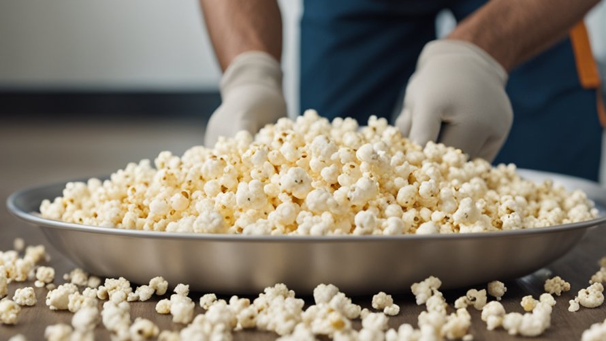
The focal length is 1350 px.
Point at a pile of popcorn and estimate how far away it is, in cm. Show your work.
Pixel: (320, 188)
Edge pixels: (45, 202), (589, 202)
Apparent size = 589 − 45 = 544 px
True size ≈ 41.0 cm
Depth = focal length × true size / apparent size = 1350 × 41.0 / 544 = 101.7 cm
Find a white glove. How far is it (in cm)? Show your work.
Pixel: (457, 99)
Edge pixels: (422, 49), (494, 155)
Apparent size = √((494 − 422)² + (155 − 49)²) = 128 px
True size ≈ 11.7 cm
Depth = focal length × true size / apparent size = 1350 × 11.7 / 128 = 123.4 cm
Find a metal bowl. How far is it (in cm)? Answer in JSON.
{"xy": [314, 251], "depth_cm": 93.6}
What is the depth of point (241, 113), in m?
1.28
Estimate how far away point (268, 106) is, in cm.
131.2
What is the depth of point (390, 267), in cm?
95.4
